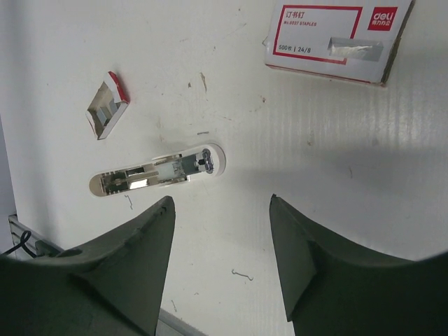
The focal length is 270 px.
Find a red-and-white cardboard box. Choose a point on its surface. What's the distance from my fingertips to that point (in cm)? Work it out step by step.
Where the fingertips would meet: pixel (222, 202), depth ~ 14.9 cm
Red-and-white cardboard box: pixel (339, 38), depth ~ 13.8 cm
Forward = object depth - fingertip depth = 13.8 - 14.9 = -1.1 cm
Right of the fingertips ~ 6.0 cm
Down from the fingertips ~ -8.4 cm
Distance = sqrt(forward**2 + right**2 + down**2) = sqrt((-1.1)**2 + 6.0**2 + (-8.4)**2) = 10.4 cm
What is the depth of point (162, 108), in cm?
25.0
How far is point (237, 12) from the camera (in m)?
0.187
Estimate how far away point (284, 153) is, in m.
0.181
